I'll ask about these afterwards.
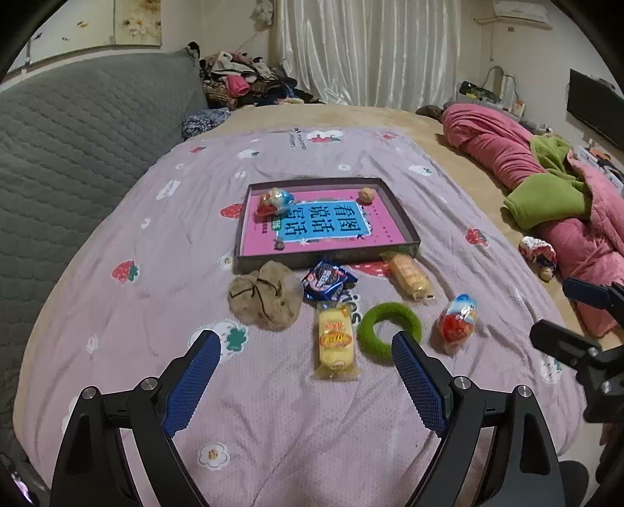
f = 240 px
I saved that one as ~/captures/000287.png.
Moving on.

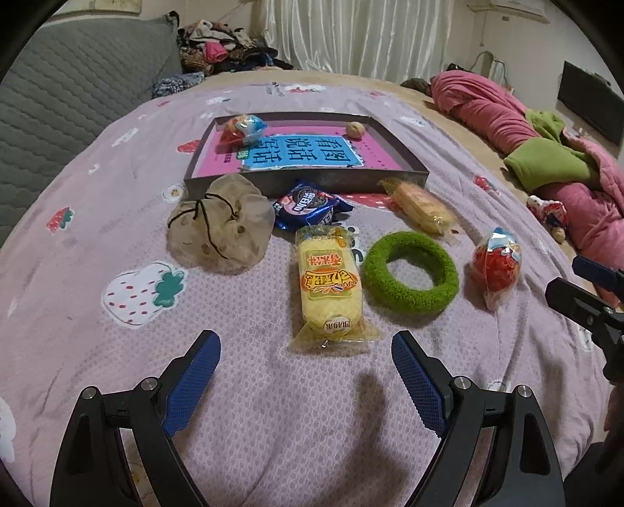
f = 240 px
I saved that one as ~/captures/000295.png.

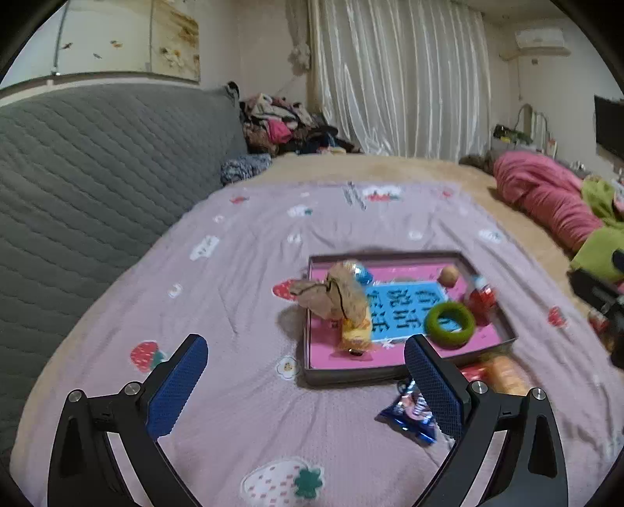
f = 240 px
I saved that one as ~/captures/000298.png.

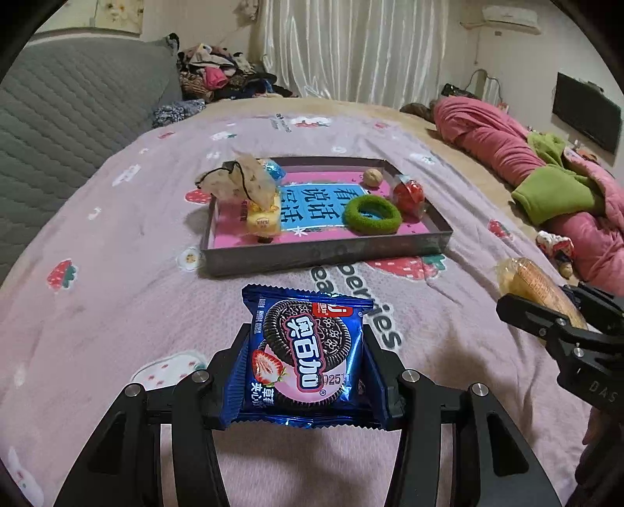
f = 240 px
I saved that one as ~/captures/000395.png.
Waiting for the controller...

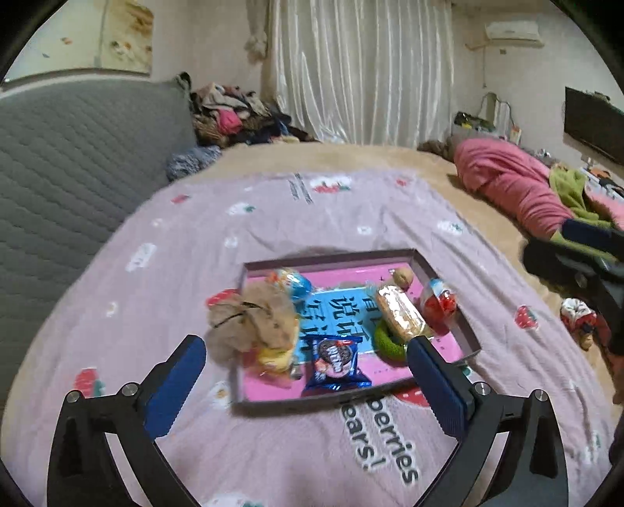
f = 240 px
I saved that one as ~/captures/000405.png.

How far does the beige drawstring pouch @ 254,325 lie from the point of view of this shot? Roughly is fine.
10 in
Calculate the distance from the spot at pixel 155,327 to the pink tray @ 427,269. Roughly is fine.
17 in
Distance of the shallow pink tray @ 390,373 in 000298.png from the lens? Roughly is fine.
10 in
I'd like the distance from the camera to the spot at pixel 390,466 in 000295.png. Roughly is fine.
4 in
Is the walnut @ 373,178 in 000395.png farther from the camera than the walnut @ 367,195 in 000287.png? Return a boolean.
false
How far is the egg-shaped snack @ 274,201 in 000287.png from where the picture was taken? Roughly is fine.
17 in
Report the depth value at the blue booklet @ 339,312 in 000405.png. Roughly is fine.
13 in
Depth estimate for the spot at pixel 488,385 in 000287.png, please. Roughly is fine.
9 in
